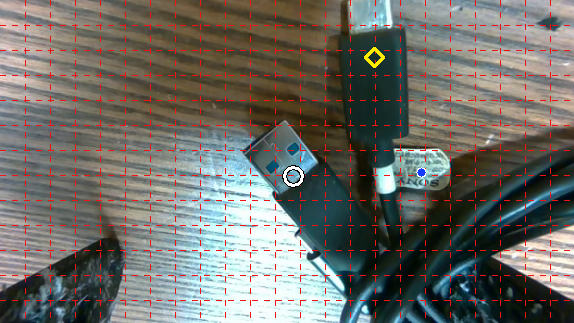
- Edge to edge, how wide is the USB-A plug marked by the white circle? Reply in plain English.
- I'd say 1.4cm.
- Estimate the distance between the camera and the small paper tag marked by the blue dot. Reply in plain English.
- Around 8.1cm.
